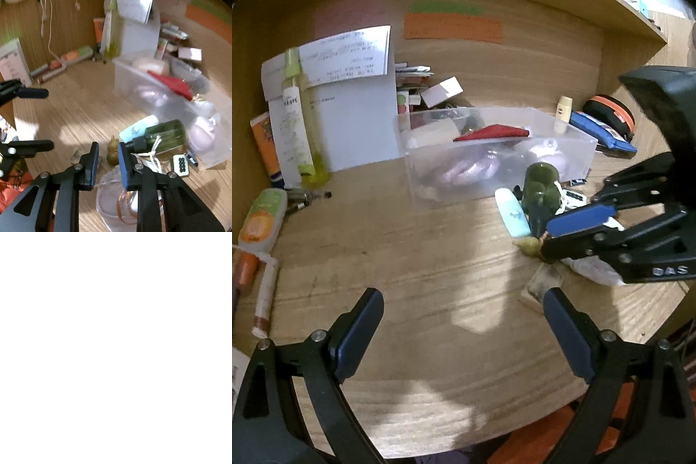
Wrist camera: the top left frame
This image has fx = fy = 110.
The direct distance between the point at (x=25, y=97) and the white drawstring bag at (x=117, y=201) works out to 20.1 centimetres.
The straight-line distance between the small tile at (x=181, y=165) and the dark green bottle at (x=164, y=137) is 5.7 centimetres.
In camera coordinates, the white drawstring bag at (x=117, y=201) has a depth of 10.3 centimetres.
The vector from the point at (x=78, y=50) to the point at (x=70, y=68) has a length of 7.2 centimetres.
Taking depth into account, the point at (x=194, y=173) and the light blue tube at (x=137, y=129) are 13.4 centimetres apart.
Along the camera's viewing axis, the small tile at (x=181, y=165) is 13.1 centimetres out.
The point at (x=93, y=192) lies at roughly 11.7 centimetres from the camera.
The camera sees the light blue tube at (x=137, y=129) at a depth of 16.6 centimetres.
